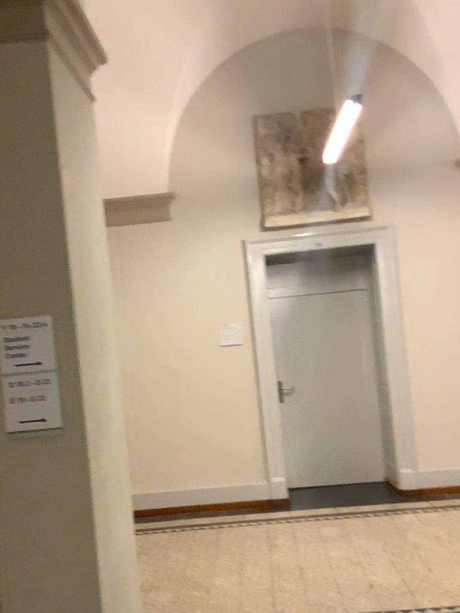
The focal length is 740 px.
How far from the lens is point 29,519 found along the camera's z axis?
270 centimetres

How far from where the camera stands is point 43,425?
2721 millimetres

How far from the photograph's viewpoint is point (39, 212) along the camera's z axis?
9.07ft

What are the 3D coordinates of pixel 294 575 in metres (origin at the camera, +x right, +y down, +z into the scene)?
(0.40, 1.69, 4.60)

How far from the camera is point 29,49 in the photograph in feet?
9.21

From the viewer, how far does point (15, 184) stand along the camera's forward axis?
2771 mm

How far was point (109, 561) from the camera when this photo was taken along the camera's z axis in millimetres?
2918

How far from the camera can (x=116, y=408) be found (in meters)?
3.27

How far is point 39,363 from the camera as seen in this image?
273cm

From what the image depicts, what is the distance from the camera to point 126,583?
2944mm

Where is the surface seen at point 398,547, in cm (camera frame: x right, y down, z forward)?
(113, 162, 495)
